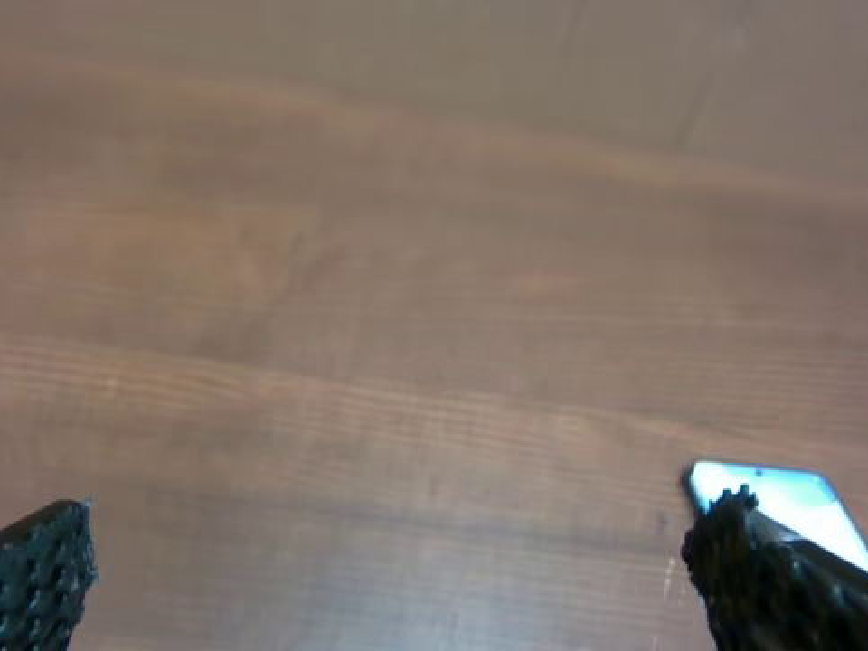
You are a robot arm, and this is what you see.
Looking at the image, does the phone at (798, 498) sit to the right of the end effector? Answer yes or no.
Yes.
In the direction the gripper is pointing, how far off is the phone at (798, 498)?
15.3 centimeters.
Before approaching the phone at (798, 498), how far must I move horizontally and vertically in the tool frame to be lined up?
Right 21.1 centimeters; down 13.3 centimeters.
